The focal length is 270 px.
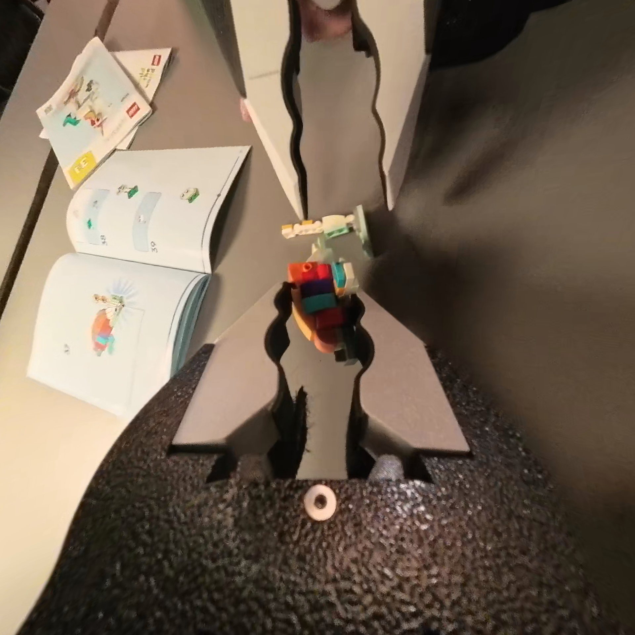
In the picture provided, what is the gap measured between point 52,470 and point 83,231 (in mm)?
213

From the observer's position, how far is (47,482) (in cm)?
22.1

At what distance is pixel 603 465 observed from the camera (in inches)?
4.99

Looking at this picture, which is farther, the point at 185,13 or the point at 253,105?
the point at 185,13

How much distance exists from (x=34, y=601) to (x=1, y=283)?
30.8 centimetres

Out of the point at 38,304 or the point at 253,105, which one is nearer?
the point at 253,105

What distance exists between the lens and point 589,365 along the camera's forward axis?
0.447 feet

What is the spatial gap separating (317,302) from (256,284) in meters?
0.090

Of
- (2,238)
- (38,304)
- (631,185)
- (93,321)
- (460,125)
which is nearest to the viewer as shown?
(631,185)

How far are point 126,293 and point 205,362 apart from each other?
184mm

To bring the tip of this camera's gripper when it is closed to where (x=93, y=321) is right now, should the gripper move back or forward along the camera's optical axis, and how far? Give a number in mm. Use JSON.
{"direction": "forward", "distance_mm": 76}

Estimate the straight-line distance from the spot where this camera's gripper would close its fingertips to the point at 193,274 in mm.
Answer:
119

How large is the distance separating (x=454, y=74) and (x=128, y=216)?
11.24 inches

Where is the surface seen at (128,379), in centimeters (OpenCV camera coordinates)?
(-15.0, 4.9, 21.1)

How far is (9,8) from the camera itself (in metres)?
1.235

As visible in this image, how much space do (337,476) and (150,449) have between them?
12.8 cm

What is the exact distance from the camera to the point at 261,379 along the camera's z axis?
0.080 m

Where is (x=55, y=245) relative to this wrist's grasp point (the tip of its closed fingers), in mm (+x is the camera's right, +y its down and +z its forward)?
(-284, -63, 136)

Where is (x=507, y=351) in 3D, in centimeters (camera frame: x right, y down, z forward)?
(10.5, 1.9, 14.8)

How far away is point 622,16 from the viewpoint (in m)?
0.169

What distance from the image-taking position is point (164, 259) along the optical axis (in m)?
0.231

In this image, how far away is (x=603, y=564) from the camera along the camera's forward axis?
4.71 inches

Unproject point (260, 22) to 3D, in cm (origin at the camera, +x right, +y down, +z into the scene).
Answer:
(-2.4, -12.5, 11.3)

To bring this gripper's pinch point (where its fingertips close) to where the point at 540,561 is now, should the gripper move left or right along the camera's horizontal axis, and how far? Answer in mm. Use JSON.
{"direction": "right", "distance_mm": 38}

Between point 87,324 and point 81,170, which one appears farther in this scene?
point 81,170

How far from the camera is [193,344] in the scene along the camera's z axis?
0.688ft

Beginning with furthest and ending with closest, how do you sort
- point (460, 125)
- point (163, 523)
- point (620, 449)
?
point (460, 125), point (620, 449), point (163, 523)
